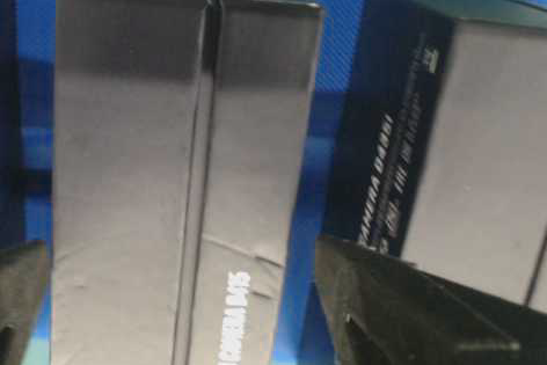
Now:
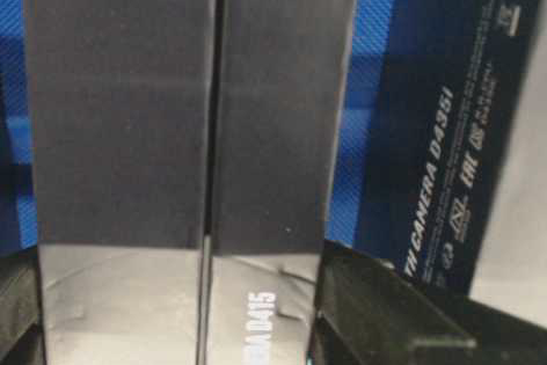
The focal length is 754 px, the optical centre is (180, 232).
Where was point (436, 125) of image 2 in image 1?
[379, 145]
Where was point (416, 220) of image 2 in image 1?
[363, 224]
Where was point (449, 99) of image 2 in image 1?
[389, 124]
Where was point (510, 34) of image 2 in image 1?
[431, 71]
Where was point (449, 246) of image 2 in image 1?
[384, 242]
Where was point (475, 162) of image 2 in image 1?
[405, 173]
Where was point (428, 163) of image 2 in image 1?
[373, 177]
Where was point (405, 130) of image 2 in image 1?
[358, 152]
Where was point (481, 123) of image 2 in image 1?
[410, 141]
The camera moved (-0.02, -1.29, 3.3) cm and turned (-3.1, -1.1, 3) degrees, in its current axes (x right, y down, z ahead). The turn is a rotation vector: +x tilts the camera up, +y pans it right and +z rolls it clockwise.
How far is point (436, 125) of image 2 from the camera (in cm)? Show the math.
In image 1: (379, 145)
Lens distortion: small
With the camera's turn undone = (379, 145) rotated by (3.1, 1.1, -3) degrees = (390, 92)
Shift in x = 390 - 436 = -46 px
Pixels from centre = 390 - 180 = 210 px
Depth = (focal length * move right - pixels from centre * move ahead) / shift = (754 * (-0.02) - 210 * 3.3) / (-46) = (-15.08 - 693) / (-46) = -708.08 / (-46) = 15.4 cm
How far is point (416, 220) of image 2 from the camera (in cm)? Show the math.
In image 1: (363, 224)
Lens distortion: small
With the camera's turn undone = (363, 224) rotated by (3.1, 1.1, -3) degrees = (377, 173)
Shift in y = 173 - 220 = -47 px
Pixels from centre = 173 - 232 = -59 px
Depth = (focal length * move down - pixels from centre * move ahead) / shift = (754 * (-1.29) - (-59) * 3.3) / (-47) = (-972.66 - (-194.7)) / (-47) = -777.96 / (-47) = 16.6 cm
